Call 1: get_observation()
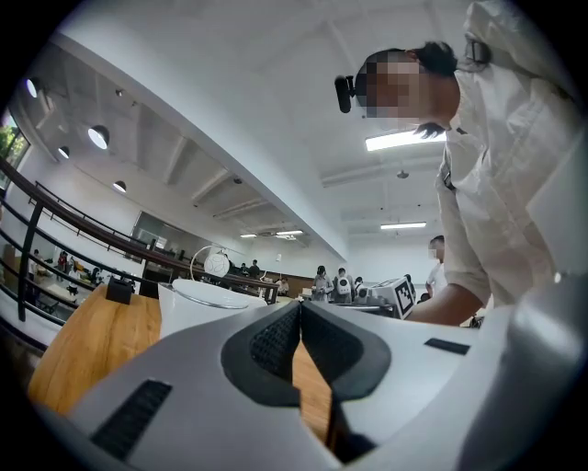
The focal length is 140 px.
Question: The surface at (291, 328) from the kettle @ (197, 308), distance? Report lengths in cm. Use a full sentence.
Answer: distance from the surface at (291, 328) to the kettle @ (197, 308) is roughly 12.8 centimeters

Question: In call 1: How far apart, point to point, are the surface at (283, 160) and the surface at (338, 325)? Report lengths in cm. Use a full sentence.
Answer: The actual distance between the surface at (283, 160) and the surface at (338, 325) is close to 242.2 centimeters.

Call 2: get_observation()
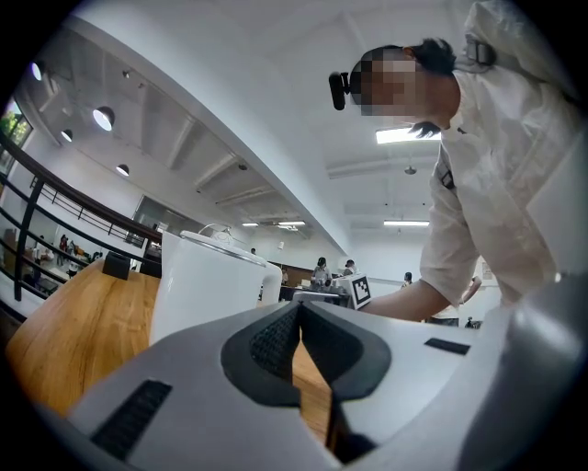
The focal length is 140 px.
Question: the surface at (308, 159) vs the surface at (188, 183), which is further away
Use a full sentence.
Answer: Of the surface at (308, 159) and the surface at (188, 183), the one with the larger depth is the surface at (188, 183).

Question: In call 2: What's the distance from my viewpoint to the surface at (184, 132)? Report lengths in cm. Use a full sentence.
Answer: The distance from the camera to the surface at (184, 132) is 270.7 centimeters.

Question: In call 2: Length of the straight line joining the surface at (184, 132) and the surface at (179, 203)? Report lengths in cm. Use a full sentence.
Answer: A string stretched from the surface at (184, 132) to the surface at (179, 203) would measure 303.2 centimeters.

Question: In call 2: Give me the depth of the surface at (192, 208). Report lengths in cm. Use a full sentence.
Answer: The camera sees the surface at (192, 208) at a depth of 514.2 centimeters.

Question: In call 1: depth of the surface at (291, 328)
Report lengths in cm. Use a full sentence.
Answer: The depth of the surface at (291, 328) is 8.9 centimeters.

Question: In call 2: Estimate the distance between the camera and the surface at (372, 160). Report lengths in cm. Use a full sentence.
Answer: Relative to the camera, the surface at (372, 160) sits at a depth of 258.6 centimeters.

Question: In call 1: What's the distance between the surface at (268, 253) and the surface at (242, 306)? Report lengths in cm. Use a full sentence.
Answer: The estimated distance from the surface at (242, 306) to the surface at (268, 253) is 629.8 centimeters.

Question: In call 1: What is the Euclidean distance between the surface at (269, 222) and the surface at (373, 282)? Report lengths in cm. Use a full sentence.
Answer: The Euclidean distance from the surface at (269, 222) to the surface at (373, 282) measures 459.0 centimeters.

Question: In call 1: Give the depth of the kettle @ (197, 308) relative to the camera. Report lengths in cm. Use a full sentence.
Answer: In camera coordinates, the kettle @ (197, 308) has a depth of 13.7 centimeters.

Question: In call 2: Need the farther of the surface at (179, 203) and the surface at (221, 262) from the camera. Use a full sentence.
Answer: For the surface at (179, 203) versus the surface at (221, 262), the deeper object is the surface at (179, 203).

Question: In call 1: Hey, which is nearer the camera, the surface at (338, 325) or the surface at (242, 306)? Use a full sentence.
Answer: Checking the surface at (338, 325) against the surface at (242, 306), the one with less depth is the surface at (338, 325).

